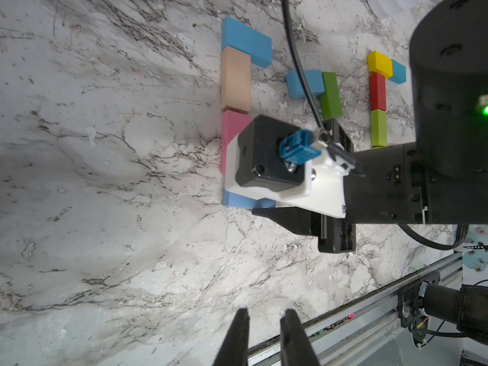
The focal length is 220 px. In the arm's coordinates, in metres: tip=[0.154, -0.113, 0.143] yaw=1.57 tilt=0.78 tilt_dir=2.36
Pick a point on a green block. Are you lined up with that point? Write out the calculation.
Green block: at (330, 97)
Where the gripper would land if lowered straight down: (183, 258)
Offset right in the image ≈ 0.193 m
Offset up in the image ≈ 0.192 m
Image right, in the arm's axes = (cos(yaw), sin(yaw)) = (cos(1.57), sin(1.57)) = (0.001, 1.000)
Image up, in the arm's axes = (-sin(yaw), cos(yaw)) = (-1.000, 0.001)
Move = offset right × image right + offset up × image up = 0.193 × (0.001, 1.000) + 0.192 × (-1.000, 0.001) = (-0.192, 0.193) m
Target = tip + move = (0.154, -0.113) + (-0.192, 0.193) = (-0.038, 0.080) m
Distance to move = √((-0.192)² + 0.193²) = 0.272 m
Lined up (within 0.02 m)? 0.272 ≥ 0.02, so no
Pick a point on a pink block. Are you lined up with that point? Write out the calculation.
Pink block: at (236, 121)
Where the gripper would land if lowered straight down: (183, 258)
Offset right in the image ≈ 0.046 m
Offset up in the image ≈ 0.130 m
Image right, in the arm's axes = (cos(yaw), sin(yaw)) = (cos(1.57), sin(1.57)) = (0.001, 1.000)
Image up, in the arm's axes = (-sin(yaw), cos(yaw)) = (-1.000, 0.001)
Move = offset right × image right + offset up × image up = 0.046 × (0.001, 1.000) + 0.130 × (-1.000, 0.001) = (-0.130, 0.046) m
Target = tip + move = (0.154, -0.113) + (-0.130, 0.046) = (0.024, -0.067) m
Distance to move = √((-0.130)² + 0.046²) = 0.138 m
Lined up (within 0.02 m)? 0.138 ≥ 0.02, so no
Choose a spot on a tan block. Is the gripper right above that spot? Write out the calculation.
Tan block: at (234, 59)
Where the gripper would land if lowered straight down: (183, 258)
Offset right in the image ≈ 0.044 m
Offset up in the image ≈ 0.192 m
Image right, in the arm's axes = (cos(yaw), sin(yaw)) = (cos(1.57), sin(1.57)) = (0.001, 1.000)
Image up, in the arm's axes = (-sin(yaw), cos(yaw)) = (-1.000, 0.001)
Move = offset right × image right + offset up × image up = 0.044 × (0.001, 1.000) + 0.192 × (-1.000, 0.001) = (-0.192, 0.044) m
Target = tip + move = (0.154, -0.113) + (-0.192, 0.044) = (-0.038, -0.069) m
Distance to move = √((-0.192)² + 0.044²) = 0.197 m
Lined up (within 0.02 m)? 0.197 ≥ 0.02, so no
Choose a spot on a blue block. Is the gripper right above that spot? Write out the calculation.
Blue block: at (240, 36)
Where the gripper would land if lowered straight down: (183, 258)
Offset right in the image ≈ 0.050 m
Offset up in the image ≈ 0.218 m
Image right, in the arm's axes = (cos(yaw), sin(yaw)) = (cos(1.57), sin(1.57)) = (0.001, 1.000)
Image up, in the arm's axes = (-sin(yaw), cos(yaw)) = (-1.000, 0.001)
Move = offset right × image right + offset up × image up = 0.050 × (0.001, 1.000) + 0.218 × (-1.000, 0.001) = (-0.218, 0.050) m
Target = tip + move = (0.154, -0.113) + (-0.218, 0.050) = (-0.064, -0.063) m
Distance to move = √((-0.218)² + 0.050²) = 0.224 m
Lined up (within 0.02 m)? 0.224 ≥ 0.02, so no
